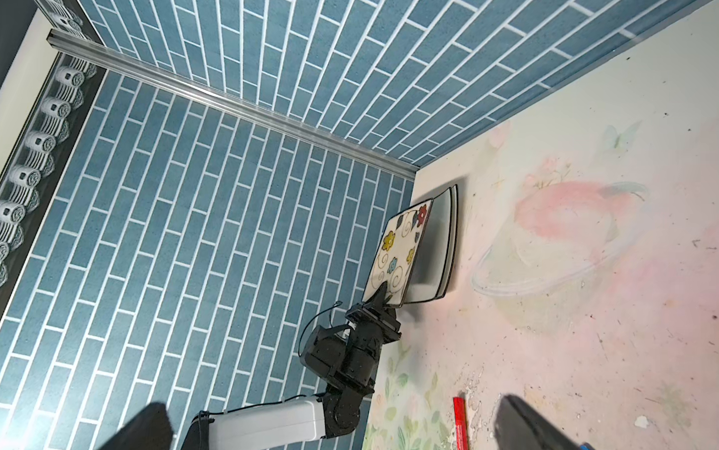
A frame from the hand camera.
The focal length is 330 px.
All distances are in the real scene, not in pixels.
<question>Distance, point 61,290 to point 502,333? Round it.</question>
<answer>87 centimeters.</answer>
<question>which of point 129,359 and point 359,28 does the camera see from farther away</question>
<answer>Point 129,359.</answer>
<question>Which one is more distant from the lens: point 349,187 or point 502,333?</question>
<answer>Point 349,187.</answer>
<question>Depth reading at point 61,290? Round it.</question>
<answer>67 centimeters.</answer>
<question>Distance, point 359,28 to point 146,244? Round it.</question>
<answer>64 centimeters.</answer>
